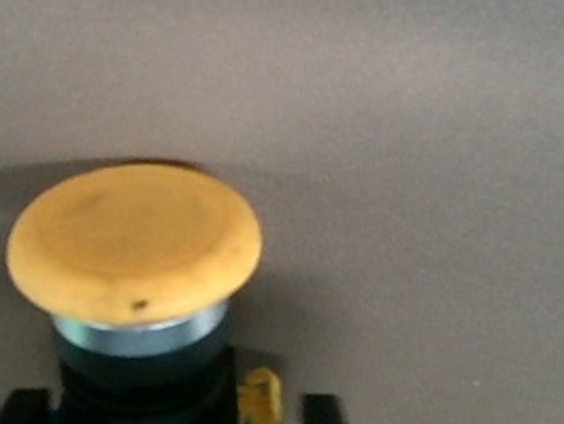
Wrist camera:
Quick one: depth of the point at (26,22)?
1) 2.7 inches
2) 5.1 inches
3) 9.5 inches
2
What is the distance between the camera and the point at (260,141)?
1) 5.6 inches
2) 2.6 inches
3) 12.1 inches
1
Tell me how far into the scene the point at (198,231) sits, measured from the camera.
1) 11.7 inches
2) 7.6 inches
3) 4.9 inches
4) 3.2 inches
3
